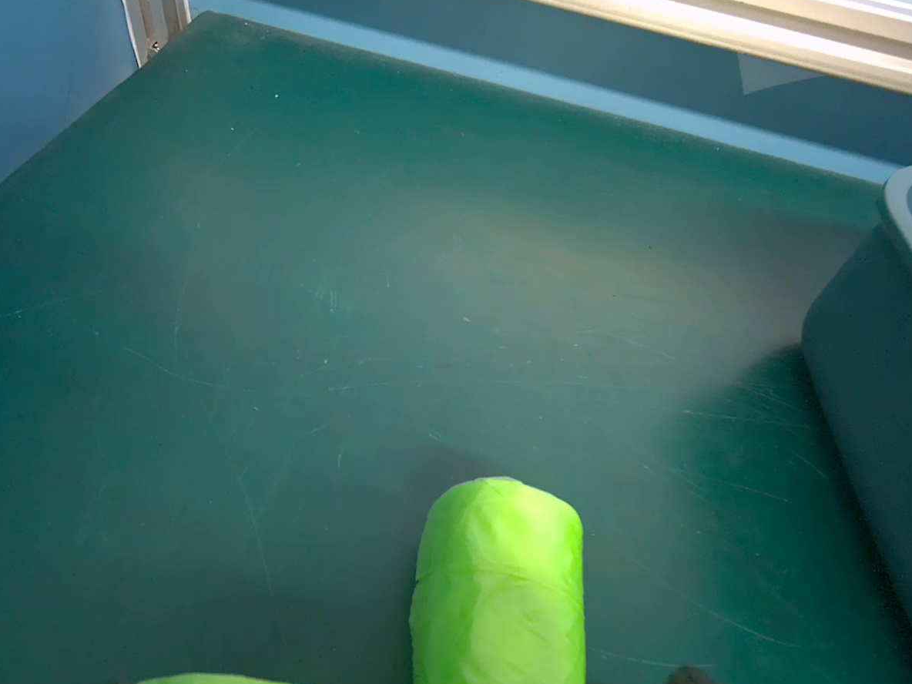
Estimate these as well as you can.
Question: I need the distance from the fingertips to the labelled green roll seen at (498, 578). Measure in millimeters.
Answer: 43 mm

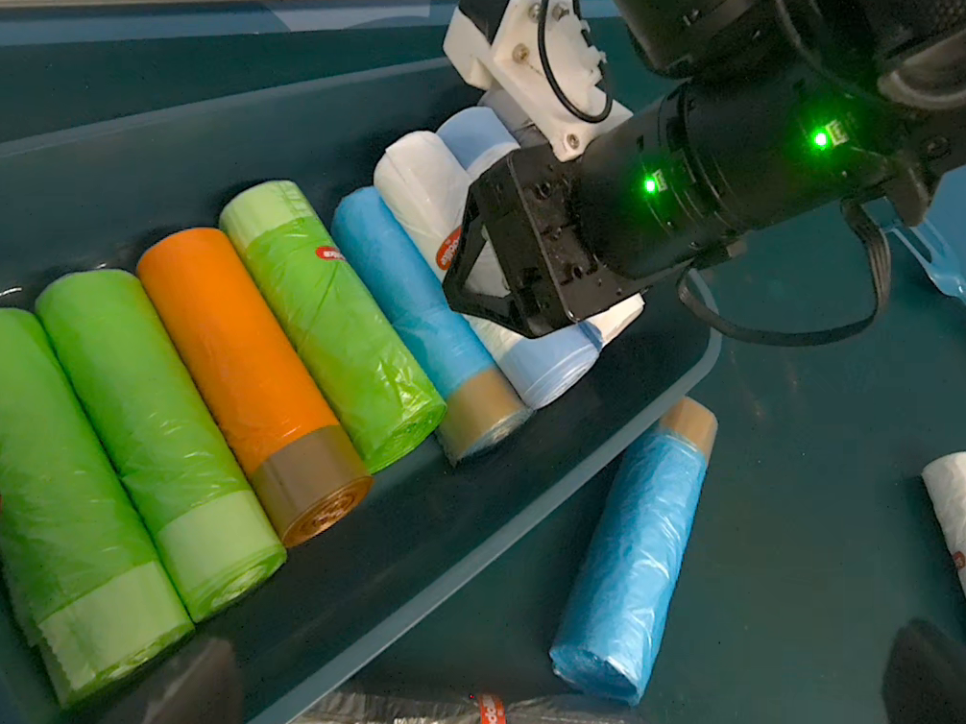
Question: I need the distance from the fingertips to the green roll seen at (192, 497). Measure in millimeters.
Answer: 209 mm

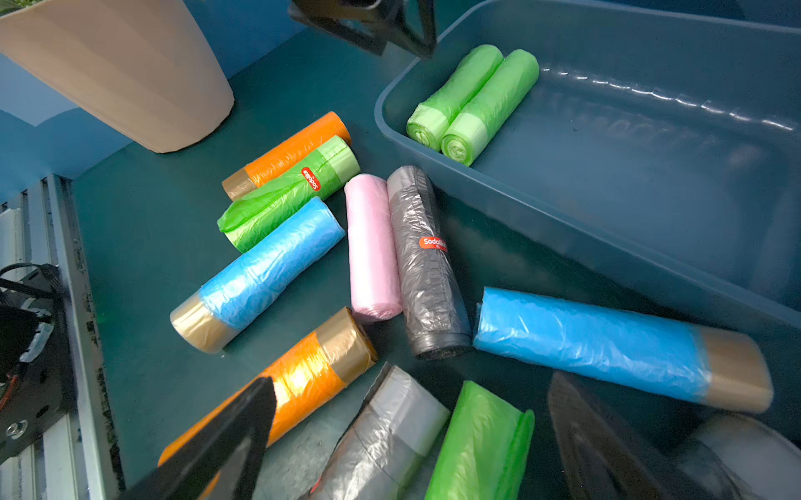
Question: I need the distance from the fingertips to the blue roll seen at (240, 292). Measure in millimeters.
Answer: 203 mm

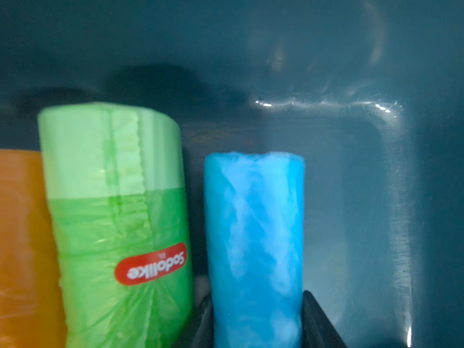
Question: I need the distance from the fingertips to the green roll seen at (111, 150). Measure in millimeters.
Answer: 84 mm

